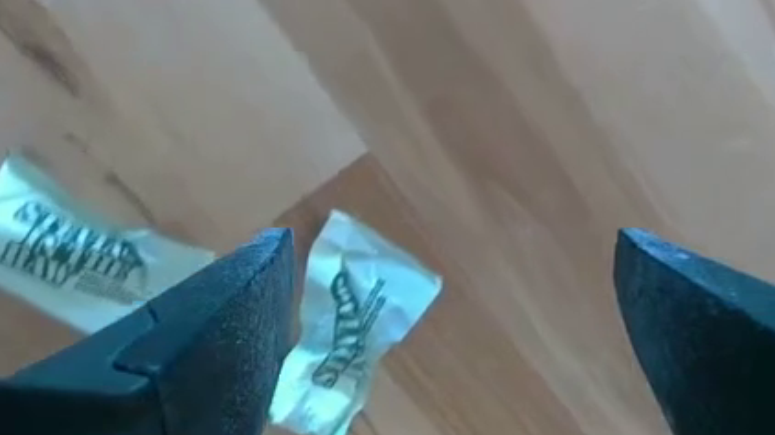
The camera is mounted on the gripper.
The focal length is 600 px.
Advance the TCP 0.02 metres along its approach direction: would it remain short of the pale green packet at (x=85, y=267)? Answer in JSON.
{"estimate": true}
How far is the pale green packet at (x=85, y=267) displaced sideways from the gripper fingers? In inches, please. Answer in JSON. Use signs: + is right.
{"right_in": -3.6}
